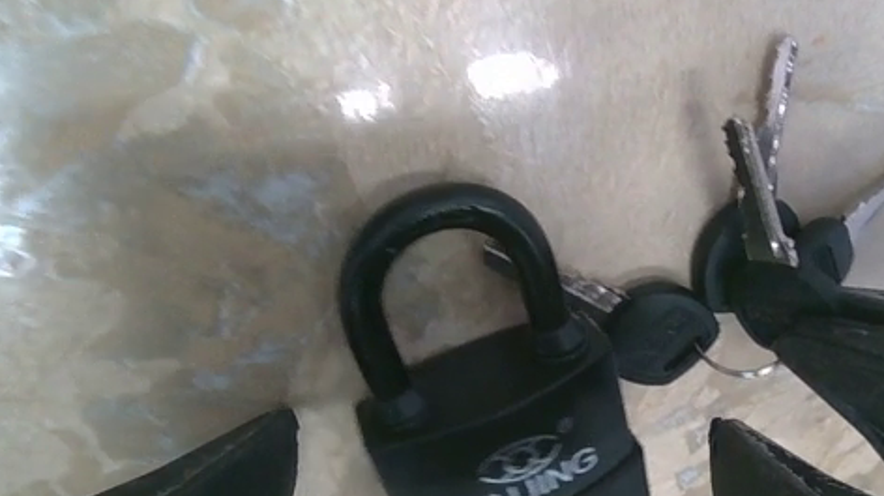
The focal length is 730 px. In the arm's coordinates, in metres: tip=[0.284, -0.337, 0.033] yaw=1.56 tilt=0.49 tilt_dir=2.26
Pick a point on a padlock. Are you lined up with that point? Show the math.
Padlock: pixel (500, 444)
Where the gripper would land: (499, 429)
Offset right in the picture ≈ -0.002 m
Offset up in the picture ≈ 0.003 m
Picture right, in the arm's axes = (cos(yaw), sin(yaw)) = (cos(1.56), sin(1.56)) = (0.011, 1.000)
Picture up, in the arm's axes = (-sin(yaw), cos(yaw)) = (-1.000, 0.011)
Move = offset right × picture right + offset up × picture up = -0.002 × (0.011, 1.000) + 0.003 × (-1.000, 0.011) = (-0.003, -0.002) m
New position = tip + move = (0.284, -0.337) + (-0.003, -0.002) = (0.281, -0.339) m
Distance to move = √((-0.003)² + (-0.002)²) = 0.004 m
Lined up (within 0.02 m)? 0.004 < 0.02, so yes
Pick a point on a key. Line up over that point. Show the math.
Key: pixel (660, 326)
Where the gripper would land: (499, 429)
Offset right in the picture ≈ 0.043 m
Offset up in the picture ≈ 0.008 m
Picture right, in the arm's axes = (cos(yaw), sin(yaw)) = (cos(1.56), sin(1.56)) = (0.011, 1.000)
Picture up, in the arm's axes = (-sin(yaw), cos(yaw)) = (-1.000, 0.011)
Move = offset right × picture right + offset up × picture up = 0.043 × (0.011, 1.000) + 0.008 × (-1.000, 0.011) = (-0.008, 0.043) m
New position = tip + move = (0.284, -0.337) + (-0.008, 0.043) = (0.276, -0.294) m
Distance to move = √((-0.008)² + 0.043²) = 0.044 m
Lined up already (within 0.02 m)? 0.044 ≥ 0.02, so no
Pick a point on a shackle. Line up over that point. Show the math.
Shackle: pixel (426, 210)
Where the gripper would land: (499, 429)
Offset right in the picture ≈ -0.011 m
Offset up in the picture ≈ 0.047 m
Picture right, in the arm's axes = (cos(yaw), sin(yaw)) = (cos(1.56), sin(1.56)) = (0.011, 1.000)
Picture up, in the arm's axes = (-sin(yaw), cos(yaw)) = (-1.000, 0.011)
Move = offset right × picture right + offset up × picture up = -0.011 × (0.011, 1.000) + 0.047 × (-1.000, 0.011) = (-0.047, -0.010) m
New position = tip + move = (0.284, -0.337) + (-0.047, -0.010) = (0.237, -0.347) m
Distance to move = √((-0.047)² + (-0.010)²) = 0.048 m
Lined up already (within 0.02 m)? 0.048 ≥ 0.02, so no
